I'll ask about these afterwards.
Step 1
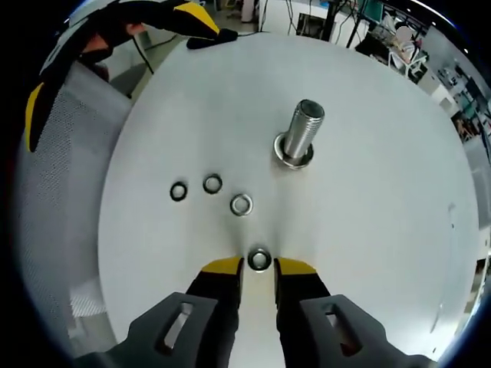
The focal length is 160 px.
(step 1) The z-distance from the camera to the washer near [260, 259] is 0.123 meters.
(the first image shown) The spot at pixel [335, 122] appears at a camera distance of 0.166 meters.
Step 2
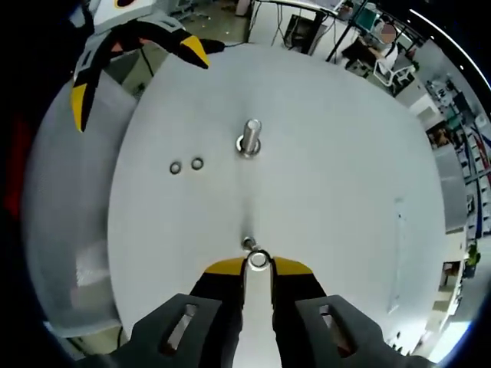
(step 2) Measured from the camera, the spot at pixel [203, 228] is 0.205 meters away.
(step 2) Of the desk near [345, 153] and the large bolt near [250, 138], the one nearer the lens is the large bolt.
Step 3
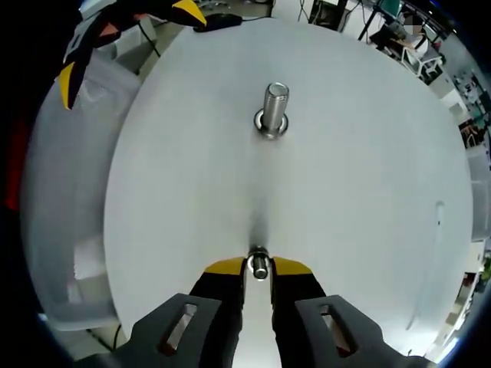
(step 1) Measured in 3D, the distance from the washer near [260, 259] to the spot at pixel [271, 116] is 0.144 meters.
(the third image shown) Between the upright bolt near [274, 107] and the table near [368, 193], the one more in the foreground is the upright bolt.
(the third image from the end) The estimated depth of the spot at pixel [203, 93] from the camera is 0.181 meters.
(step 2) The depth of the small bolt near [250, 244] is 0.203 meters.
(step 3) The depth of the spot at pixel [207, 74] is 0.193 meters.
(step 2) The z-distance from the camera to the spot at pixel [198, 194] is 0.215 meters.
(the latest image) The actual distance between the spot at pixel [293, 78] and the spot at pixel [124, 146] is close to 0.262 meters.
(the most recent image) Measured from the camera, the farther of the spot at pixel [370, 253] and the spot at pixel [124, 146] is the spot at pixel [124, 146].
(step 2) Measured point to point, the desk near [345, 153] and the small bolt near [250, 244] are 0.239 meters apart.
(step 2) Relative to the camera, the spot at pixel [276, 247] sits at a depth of 0.212 meters.
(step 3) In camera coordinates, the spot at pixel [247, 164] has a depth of 0.168 meters.
